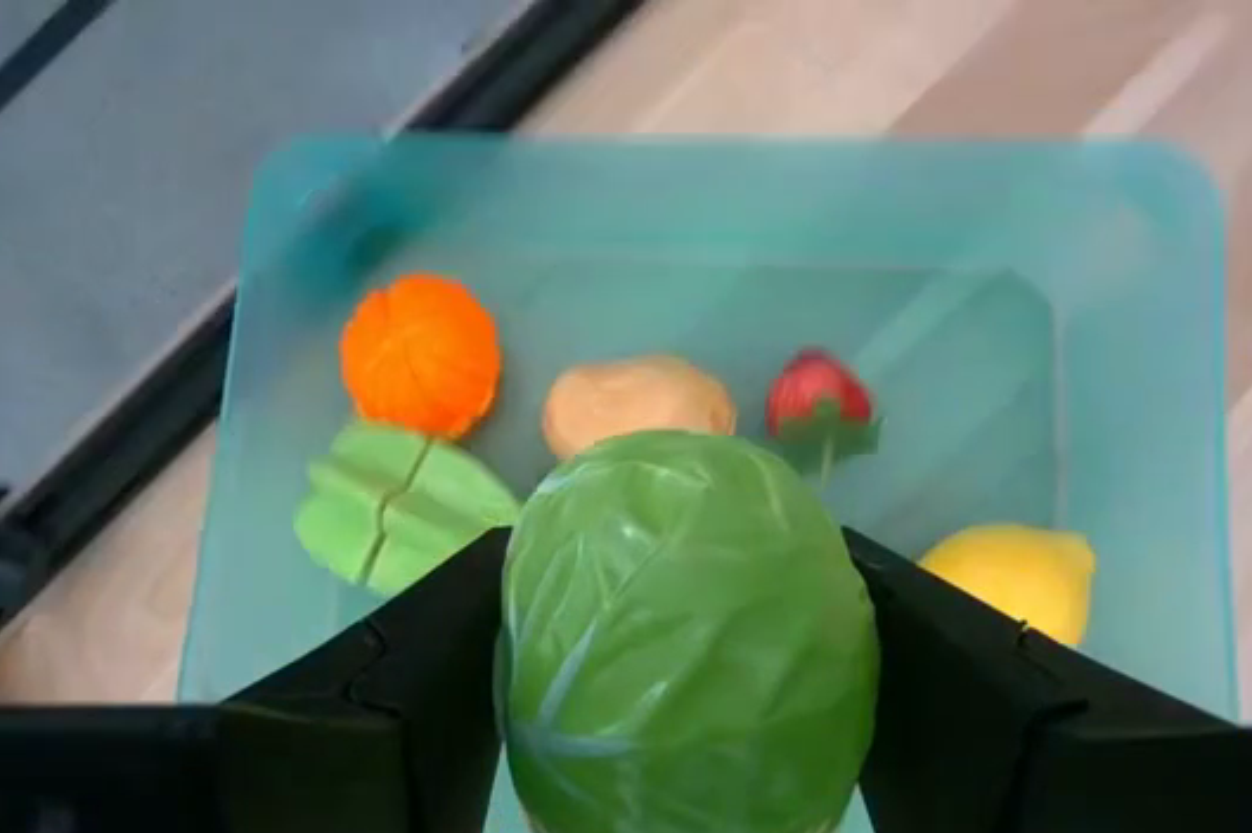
How wide should I open the fingers to get around the strawberry? No need to be exact.
The real-world width of the strawberry is close to 0.03 meters.
hey which is further back, the strawberry or the green ball
Checking the strawberry against the green ball, the farther from the camera turns out to be the strawberry.
Can you tell how far the teal tray is from the camera? No need to be exact.
The camera sees the teal tray at a depth of 0.25 meters.
